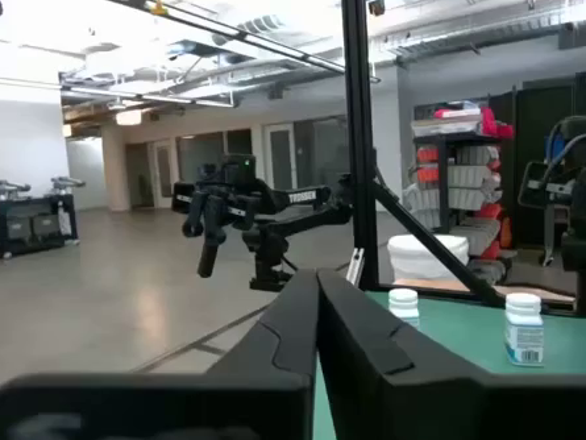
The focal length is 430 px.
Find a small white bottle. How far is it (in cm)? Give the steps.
Position in the image: (526, 330)
Edges: (524, 293), (524, 365)
Size in the image = 365 - 293 = 72 px
True size ≈ 9.0 cm
Depth = focal length * true size / size in the image = 430 * 9.0 / 72 = 53.8 cm
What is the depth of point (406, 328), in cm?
7.1
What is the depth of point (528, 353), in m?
0.529
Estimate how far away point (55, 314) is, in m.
3.386
